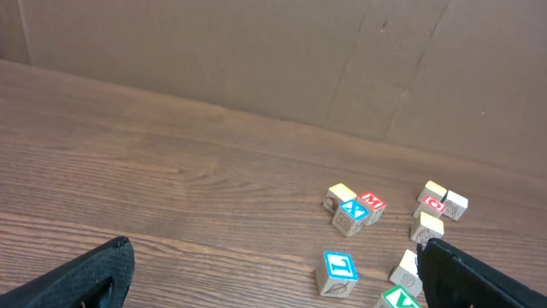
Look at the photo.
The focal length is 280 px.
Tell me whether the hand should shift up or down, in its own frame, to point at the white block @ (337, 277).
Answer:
down
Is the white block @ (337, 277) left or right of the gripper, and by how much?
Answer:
right 5.9 centimetres
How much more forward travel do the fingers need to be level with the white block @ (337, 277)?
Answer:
11.0 centimetres
